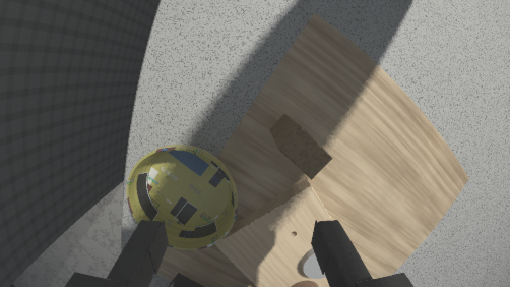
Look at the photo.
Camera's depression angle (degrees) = 76
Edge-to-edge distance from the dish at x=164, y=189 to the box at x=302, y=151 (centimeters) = 4
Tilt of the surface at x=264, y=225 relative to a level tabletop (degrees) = 0
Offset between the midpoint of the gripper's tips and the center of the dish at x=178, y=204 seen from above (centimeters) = 5
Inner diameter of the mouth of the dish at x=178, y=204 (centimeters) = 8
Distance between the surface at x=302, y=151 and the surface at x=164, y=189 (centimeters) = 13
